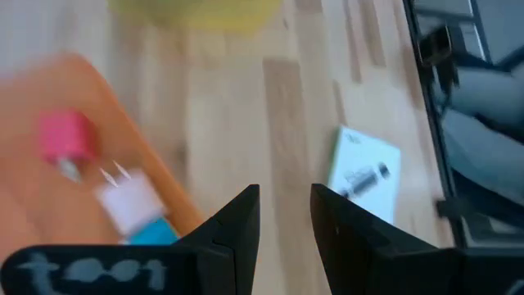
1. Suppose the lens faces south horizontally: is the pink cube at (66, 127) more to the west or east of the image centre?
east
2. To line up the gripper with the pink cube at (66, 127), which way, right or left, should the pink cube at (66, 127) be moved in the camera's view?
right
